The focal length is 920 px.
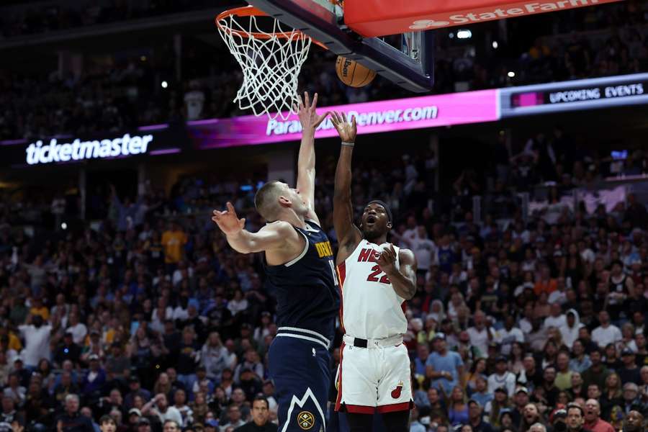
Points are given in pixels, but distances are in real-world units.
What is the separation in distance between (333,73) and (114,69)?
7284mm

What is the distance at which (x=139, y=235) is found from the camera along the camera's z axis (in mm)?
19938

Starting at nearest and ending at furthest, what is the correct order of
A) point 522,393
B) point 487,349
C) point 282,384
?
1. point 282,384
2. point 522,393
3. point 487,349

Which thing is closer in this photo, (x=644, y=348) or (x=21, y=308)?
(x=644, y=348)

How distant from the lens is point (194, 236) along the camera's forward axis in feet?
61.9

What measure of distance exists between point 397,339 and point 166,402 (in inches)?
292

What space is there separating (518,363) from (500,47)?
1088 cm

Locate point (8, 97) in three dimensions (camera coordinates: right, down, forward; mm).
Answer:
(-8854, -3321, 25688)

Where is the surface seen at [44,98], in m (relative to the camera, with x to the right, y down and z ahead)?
(-7.60, -3.20, 24.88)

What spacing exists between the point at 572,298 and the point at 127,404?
6406mm

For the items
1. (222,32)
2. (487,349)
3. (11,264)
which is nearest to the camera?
(222,32)

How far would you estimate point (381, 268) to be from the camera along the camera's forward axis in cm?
573

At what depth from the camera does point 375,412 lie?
5.77 m

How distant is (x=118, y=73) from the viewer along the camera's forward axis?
24672 millimetres

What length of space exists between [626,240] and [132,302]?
28.8ft

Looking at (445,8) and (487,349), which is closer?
(445,8)

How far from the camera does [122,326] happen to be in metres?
15.7

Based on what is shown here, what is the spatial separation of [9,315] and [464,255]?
8748 mm

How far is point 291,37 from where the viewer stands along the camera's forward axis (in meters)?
6.73

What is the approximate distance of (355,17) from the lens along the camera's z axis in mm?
5773

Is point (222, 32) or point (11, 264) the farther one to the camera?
point (11, 264)

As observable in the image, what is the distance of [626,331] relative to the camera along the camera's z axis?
11.5 metres

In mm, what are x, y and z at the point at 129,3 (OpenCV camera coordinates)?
(-5524, -6037, 26078)
